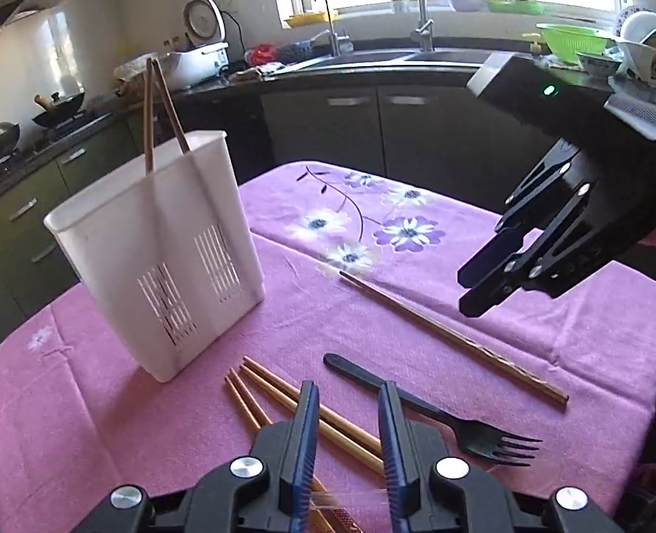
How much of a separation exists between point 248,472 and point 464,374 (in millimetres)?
218

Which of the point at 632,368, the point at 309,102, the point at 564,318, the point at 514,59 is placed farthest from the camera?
the point at 309,102

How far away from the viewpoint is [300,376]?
282 mm

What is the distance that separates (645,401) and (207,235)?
351 mm

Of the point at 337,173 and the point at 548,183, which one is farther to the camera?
the point at 337,173

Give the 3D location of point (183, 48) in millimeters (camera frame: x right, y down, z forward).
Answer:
(-774, -1169, 1754)

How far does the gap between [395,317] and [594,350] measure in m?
0.166

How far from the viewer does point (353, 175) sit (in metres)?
0.554

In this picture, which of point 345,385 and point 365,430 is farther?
point 345,385

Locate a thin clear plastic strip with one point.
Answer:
(350, 496)

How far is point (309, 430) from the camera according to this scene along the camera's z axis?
9.5 cm

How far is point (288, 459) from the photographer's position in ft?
0.267

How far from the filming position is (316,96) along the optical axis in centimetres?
102.9

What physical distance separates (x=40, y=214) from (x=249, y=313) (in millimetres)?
1546

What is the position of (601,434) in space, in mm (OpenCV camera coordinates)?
(178, 106, 191)

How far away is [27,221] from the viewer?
128.3 centimetres

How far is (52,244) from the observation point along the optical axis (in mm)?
1411

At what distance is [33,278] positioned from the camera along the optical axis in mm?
1353
